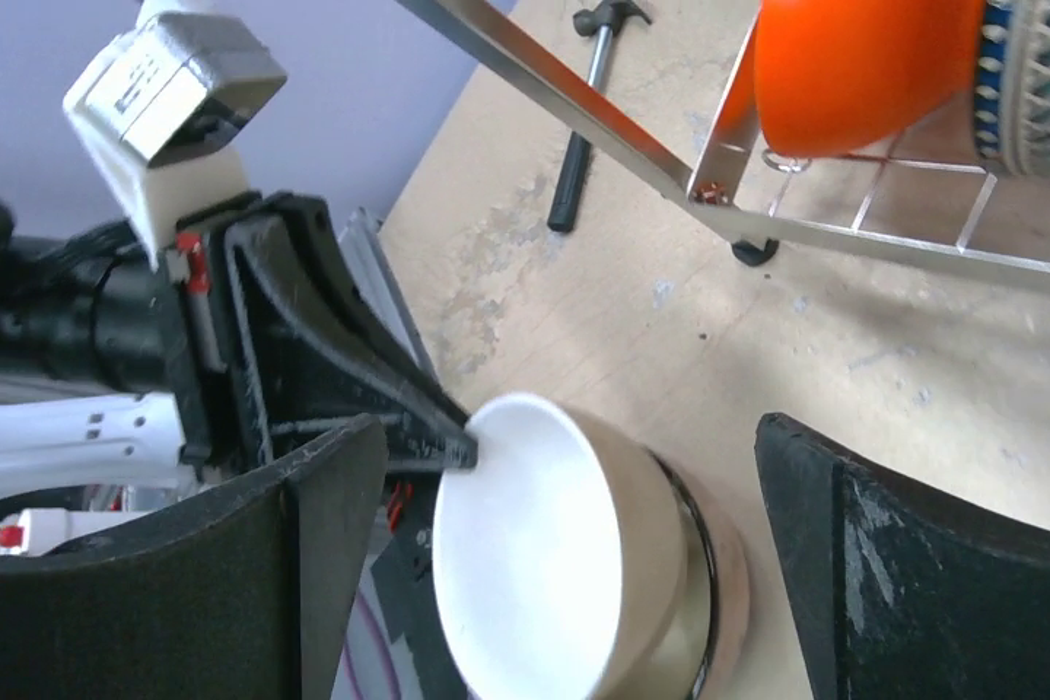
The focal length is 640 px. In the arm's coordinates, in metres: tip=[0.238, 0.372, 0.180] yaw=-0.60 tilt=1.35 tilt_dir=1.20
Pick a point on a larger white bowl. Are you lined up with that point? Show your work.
Larger white bowl: pixel (559, 538)
Where the gripper would land if lowered vertically: (859, 498)
Error right in the image ≈ -0.100 m
Error up in the image ≈ -0.015 m
Image right, in the arm's axes = (cos(yaw), sin(yaw)) = (cos(-0.60), sin(-0.60)) = (0.825, -0.565)
Image up, in the arm's axes = (-sin(yaw), cos(yaw)) = (0.565, 0.825)
Move = error right × image right + error up × image up = -0.100 × (0.825, -0.565) + (-0.015) × (0.565, 0.825) = (-0.091, 0.044) m
New position = tip + move = (0.238, 0.372) + (-0.091, 0.044) = (0.147, 0.416) m
Distance to move = √((-0.091)² + 0.044²) = 0.101 m
Lined up (within 0.02 m)? 0.101 ≥ 0.02, so no
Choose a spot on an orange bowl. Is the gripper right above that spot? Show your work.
Orange bowl: pixel (864, 61)
Where the gripper would land if lowered vertically: (859, 498)
Error right in the image ≈ 0.064 m
Error up in the image ≈ 0.105 m
Image right, in the arm's axes = (cos(yaw), sin(yaw)) = (cos(-0.60), sin(-0.60)) = (0.825, -0.565)
Image up, in the arm's axes = (-sin(yaw), cos(yaw)) = (0.565, 0.825)
Move = error right × image right + error up × image up = 0.064 × (0.825, -0.565) + 0.105 × (0.565, 0.825) = (0.112, 0.050) m
New position = tip + move = (0.238, 0.372) + (0.112, 0.050) = (0.350, 0.422) m
Distance to move = √(0.112² + 0.050²) = 0.123 m
Lined up (within 0.02 m)? 0.123 ≥ 0.02, so no
